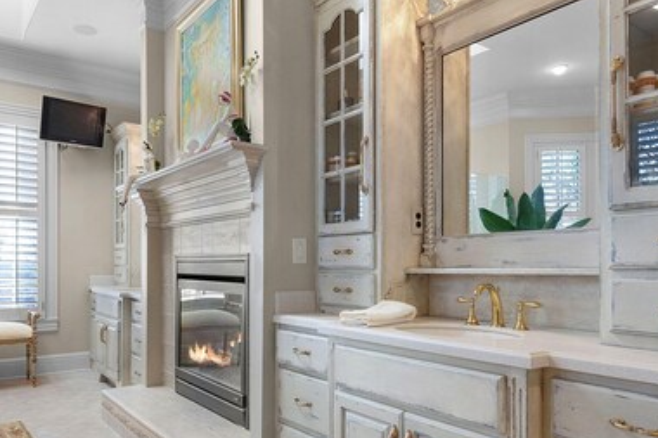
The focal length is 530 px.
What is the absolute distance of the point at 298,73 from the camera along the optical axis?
2.69 m

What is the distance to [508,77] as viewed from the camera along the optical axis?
229 cm

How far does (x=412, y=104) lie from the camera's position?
8.21ft

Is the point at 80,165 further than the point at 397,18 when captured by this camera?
Yes

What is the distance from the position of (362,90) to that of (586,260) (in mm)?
1194

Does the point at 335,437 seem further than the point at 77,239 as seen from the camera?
No

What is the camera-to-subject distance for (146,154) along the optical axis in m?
3.97

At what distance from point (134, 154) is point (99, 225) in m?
0.91

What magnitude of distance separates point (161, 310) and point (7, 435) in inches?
47.6

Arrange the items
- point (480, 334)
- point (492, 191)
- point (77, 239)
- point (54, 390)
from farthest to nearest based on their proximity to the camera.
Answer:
point (77, 239)
point (54, 390)
point (492, 191)
point (480, 334)

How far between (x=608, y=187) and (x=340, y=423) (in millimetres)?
1229

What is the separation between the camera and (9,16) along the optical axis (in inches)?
176

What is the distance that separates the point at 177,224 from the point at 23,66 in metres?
2.86

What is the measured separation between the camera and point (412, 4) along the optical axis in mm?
2545

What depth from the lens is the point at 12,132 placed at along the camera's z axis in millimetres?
5042

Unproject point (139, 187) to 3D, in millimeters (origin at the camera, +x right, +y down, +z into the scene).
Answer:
(-1303, -208, 3626)

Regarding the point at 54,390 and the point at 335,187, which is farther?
the point at 54,390

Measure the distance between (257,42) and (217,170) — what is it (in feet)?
2.20

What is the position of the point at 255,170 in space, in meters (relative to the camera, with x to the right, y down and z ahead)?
(-0.36, -0.23, 2.57)

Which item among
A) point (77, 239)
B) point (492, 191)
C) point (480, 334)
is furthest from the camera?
point (77, 239)

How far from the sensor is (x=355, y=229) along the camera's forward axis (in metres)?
2.44

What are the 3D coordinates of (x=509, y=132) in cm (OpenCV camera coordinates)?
(76, -36, 227)

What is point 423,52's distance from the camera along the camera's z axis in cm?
256
